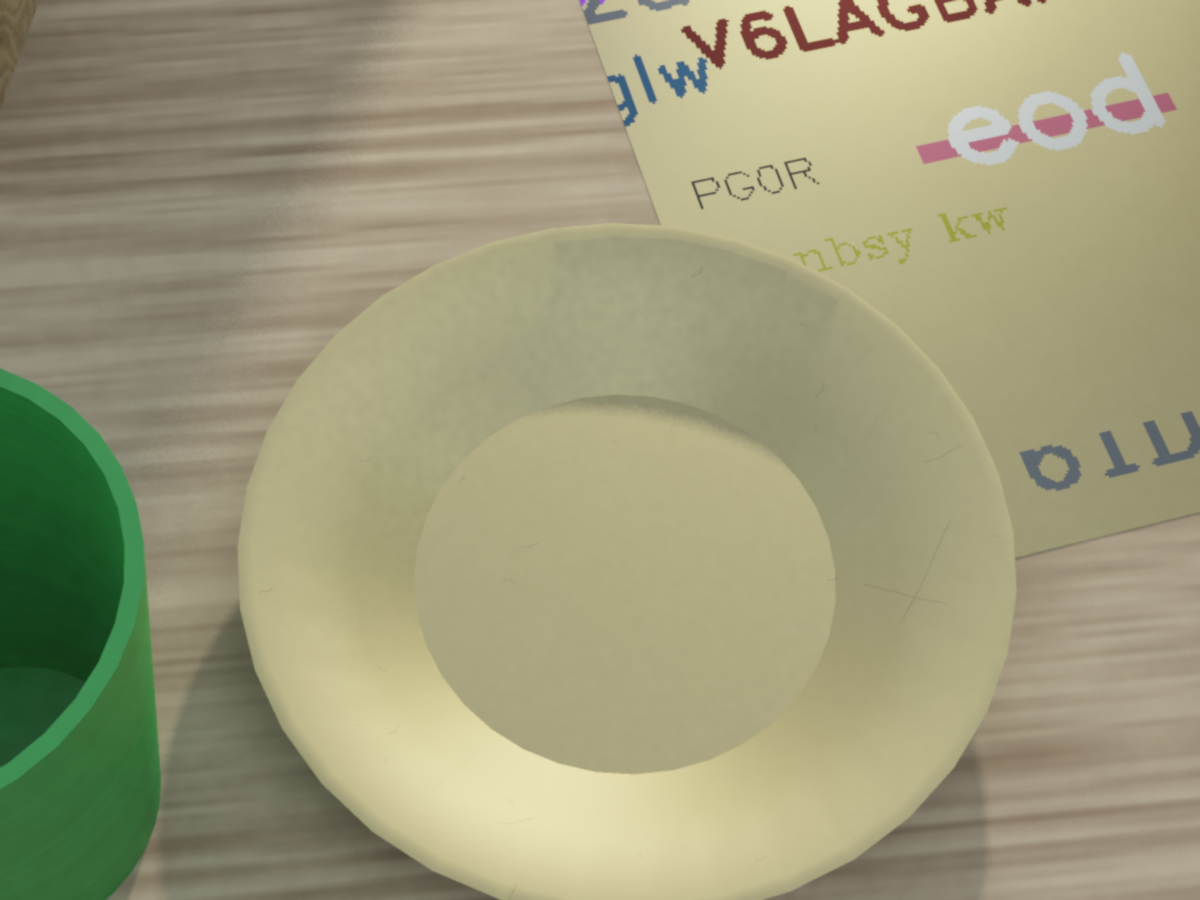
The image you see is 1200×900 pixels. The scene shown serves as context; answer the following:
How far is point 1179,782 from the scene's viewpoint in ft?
1.351

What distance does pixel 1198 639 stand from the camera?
1.403ft

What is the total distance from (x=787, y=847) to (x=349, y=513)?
113 millimetres

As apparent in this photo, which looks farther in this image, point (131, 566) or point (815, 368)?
point (815, 368)

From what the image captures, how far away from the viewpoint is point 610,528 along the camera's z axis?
432mm

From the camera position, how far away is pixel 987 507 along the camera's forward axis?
41.9 centimetres

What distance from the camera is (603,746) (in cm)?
40.8

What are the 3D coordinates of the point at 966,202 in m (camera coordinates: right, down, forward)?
(0.086, -0.058, 0.481)

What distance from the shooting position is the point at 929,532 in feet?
1.386

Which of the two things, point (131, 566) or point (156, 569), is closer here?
point (131, 566)

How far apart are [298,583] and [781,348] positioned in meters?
0.115

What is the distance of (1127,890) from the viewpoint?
0.400 m

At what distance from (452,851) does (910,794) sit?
86 millimetres

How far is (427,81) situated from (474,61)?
13mm

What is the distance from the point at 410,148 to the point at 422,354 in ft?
0.225

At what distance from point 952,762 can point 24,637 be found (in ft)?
0.595

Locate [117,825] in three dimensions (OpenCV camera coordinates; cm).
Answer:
(-8.6, 6.7, 36.6)

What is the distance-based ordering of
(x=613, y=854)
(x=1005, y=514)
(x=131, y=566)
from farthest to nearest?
(x=1005, y=514), (x=613, y=854), (x=131, y=566)

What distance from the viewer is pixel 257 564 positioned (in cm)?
40.8

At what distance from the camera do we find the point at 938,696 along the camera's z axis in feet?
1.316

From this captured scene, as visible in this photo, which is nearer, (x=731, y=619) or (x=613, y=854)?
(x=613, y=854)

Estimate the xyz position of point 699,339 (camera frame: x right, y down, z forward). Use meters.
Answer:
(0.022, -0.024, 0.448)

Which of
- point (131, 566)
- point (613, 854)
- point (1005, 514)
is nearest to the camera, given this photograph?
point (131, 566)
